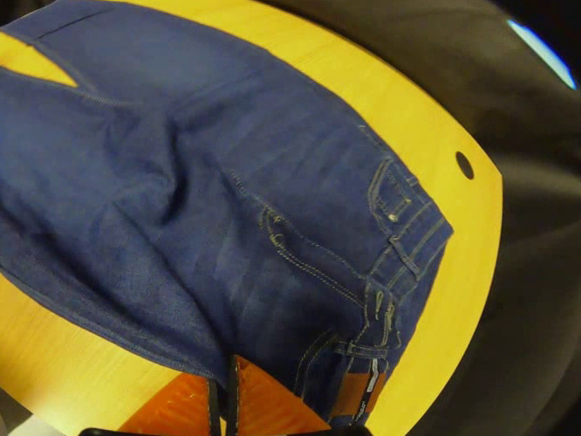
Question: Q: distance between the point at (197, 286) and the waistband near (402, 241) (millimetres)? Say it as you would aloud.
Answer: two hundred eight millimetres

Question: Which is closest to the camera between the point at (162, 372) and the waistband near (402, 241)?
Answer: the point at (162, 372)

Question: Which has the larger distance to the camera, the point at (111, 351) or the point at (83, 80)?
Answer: the point at (83, 80)

